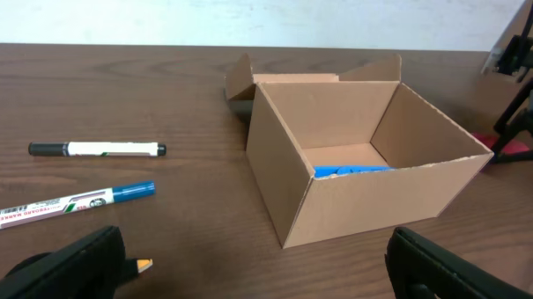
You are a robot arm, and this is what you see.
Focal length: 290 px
> Is the blue marker seen at (1, 219) located on the left relative to the gripper in this image? True or false?
True.
> From the tips of the fingers, how far is it to the box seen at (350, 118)?
Approx. 30.9 centimeters.
> To grab the black cap seen at (38, 149), do I steer left or right?
Left.
> With 8 centimeters more along my pointing direction, would I still be short of the blue marker seen at (1, 219)? True or false?
True.
> From the tips of the fingers, how far forward along the approach axis is the black cap seen at (38, 149)?
Approx. 19.6 centimeters.
